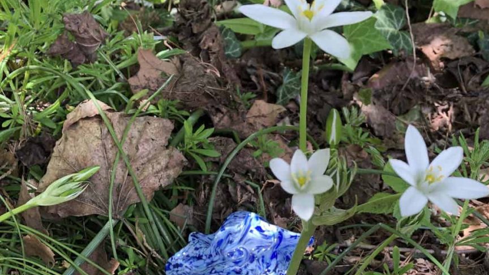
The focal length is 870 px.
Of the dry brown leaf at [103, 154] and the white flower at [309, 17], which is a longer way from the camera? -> The dry brown leaf is the farther one.
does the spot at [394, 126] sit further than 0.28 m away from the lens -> yes
